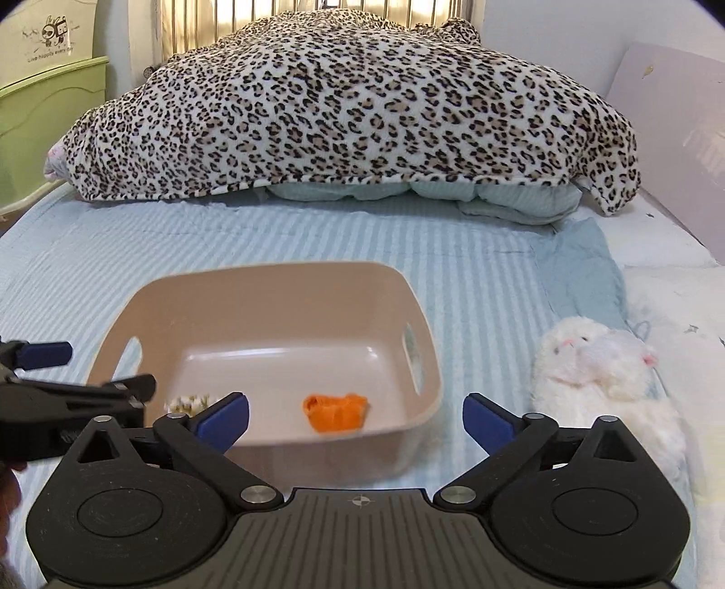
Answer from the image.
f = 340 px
At what distance from the camera does the spot at pixel <179, 284> appear?
Approximately 335 millimeters.
The spot at pixel <541, 399> is how far from the spot at pixel <602, 83>?
The distance is about 1307 millimeters.
Figure out the depth difference between the spot at pixel <602, 83> and the closer spot at pixel <434, 133>
Estimated 268 millimeters.
Find the distance between the spot at pixel <75, 376> and the spot at pixel <490, 180>.
Around 736 millimeters.
Could you tell me how far apart the spot at pixel <602, 116> and the spot at pixel <179, 284> really are?
About 753 millimeters apart.
Work out how far the spot at pixel <602, 116> is from the camera's viewpoint.
I'd say 436 millimeters.
